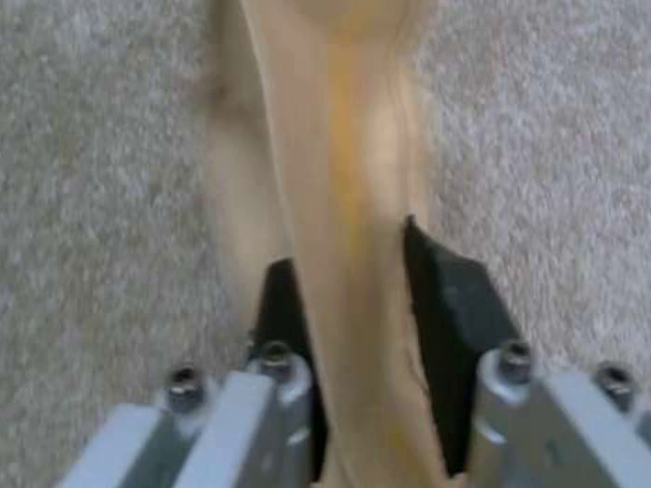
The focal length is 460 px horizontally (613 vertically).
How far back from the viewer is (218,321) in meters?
0.166

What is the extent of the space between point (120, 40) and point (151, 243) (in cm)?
7.3

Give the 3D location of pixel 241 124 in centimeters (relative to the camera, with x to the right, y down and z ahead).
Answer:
(-3.6, -3.8, 19.6)

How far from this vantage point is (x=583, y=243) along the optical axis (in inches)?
9.02

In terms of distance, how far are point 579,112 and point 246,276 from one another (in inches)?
8.19

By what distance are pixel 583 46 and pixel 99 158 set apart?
11.01 inches

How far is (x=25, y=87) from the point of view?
0.577ft

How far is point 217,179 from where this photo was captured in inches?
7.29

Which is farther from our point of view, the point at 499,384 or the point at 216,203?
the point at 216,203

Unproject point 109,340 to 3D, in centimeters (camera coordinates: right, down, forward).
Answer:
(-7.3, 2.5, 15.4)

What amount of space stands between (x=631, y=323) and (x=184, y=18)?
238mm

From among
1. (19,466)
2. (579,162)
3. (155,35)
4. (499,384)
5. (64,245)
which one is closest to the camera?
(499,384)

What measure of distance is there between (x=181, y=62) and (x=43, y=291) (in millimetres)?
91

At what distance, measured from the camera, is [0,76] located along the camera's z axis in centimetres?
17.5

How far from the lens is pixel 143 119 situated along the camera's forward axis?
18.5 centimetres

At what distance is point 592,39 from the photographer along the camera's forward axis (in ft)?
0.954

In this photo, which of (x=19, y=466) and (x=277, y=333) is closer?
(x=277, y=333)

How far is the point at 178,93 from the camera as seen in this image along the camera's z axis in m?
0.194

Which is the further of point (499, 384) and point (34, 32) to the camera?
point (34, 32)

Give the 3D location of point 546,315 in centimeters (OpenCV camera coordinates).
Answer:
(10.2, 2.5, 20.8)

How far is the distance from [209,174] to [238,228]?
22mm

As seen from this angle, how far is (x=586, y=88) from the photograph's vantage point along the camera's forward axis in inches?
10.72

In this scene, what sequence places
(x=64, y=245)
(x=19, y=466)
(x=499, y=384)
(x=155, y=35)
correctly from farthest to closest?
(x=155, y=35), (x=64, y=245), (x=19, y=466), (x=499, y=384)
